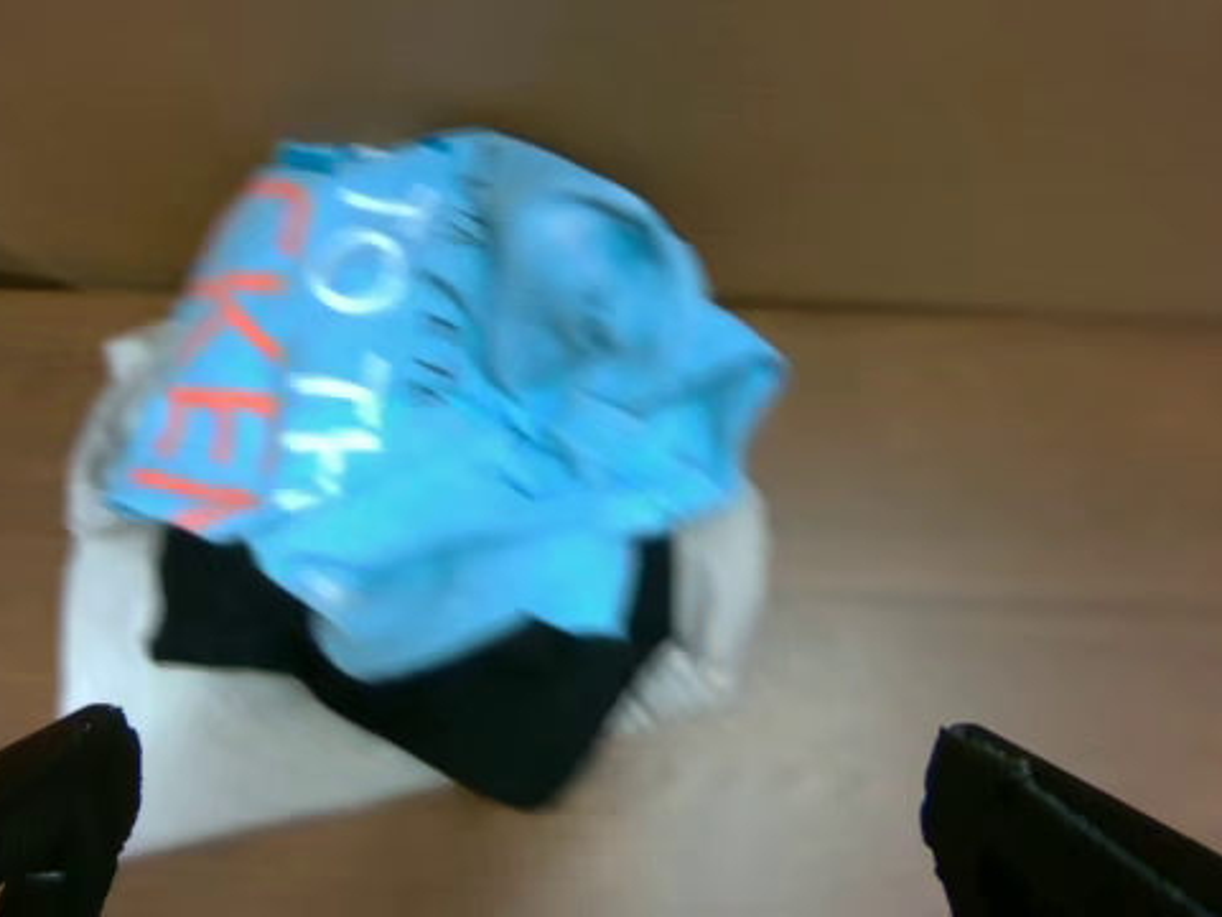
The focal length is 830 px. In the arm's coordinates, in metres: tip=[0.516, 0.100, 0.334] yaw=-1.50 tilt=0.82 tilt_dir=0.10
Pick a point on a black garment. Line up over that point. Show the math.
Black garment: pixel (497, 714)
Where the gripper would land: (551, 772)
Gap right in the image ~ -0.021 m
Gap up in the image ~ 0.022 m
Image right, in the arm's axes = (cos(yaw), sin(yaw)) = (cos(-1.50), sin(-1.50)) = (0.071, -0.997)
Image up, in the arm's axes = (-sin(yaw), cos(yaw)) = (0.997, 0.071)
Move = gap right * image right + gap up * image up = -0.021 * (0.071, -0.997) + 0.022 * (0.997, 0.071) = (0.020, 0.022) m
Goal = tip + move = (0.516, 0.100) + (0.020, 0.022) = (0.536, 0.122) m
Distance to move = sqrt(0.020**2 + 0.022**2) = 0.030 m
Lined up already (within 0.02 m)? 0.030 >= 0.02, so no
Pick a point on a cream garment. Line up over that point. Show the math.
Cream garment: pixel (260, 762)
Where the gripper would land: (551, 772)
Gap right in the image ~ -0.121 m
Gap up in the image ~ 0.003 m
Image right, in the arm's axes = (cos(yaw), sin(yaw)) = (cos(-1.50), sin(-1.50)) = (0.071, -0.997)
Image up, in the arm's axes = (-sin(yaw), cos(yaw)) = (0.997, 0.071)
Move = gap right * image right + gap up * image up = -0.121 * (0.071, -0.997) + 0.003 * (0.997, 0.071) = (-0.006, 0.121) m
Goal = tip + move = (0.516, 0.100) + (-0.006, 0.121) = (0.510, 0.221) m
Distance to move = sqrt((-0.006)**2 + 0.121**2) = 0.121 m
Lined up already (within 0.02 m)? 0.121 >= 0.02, so no
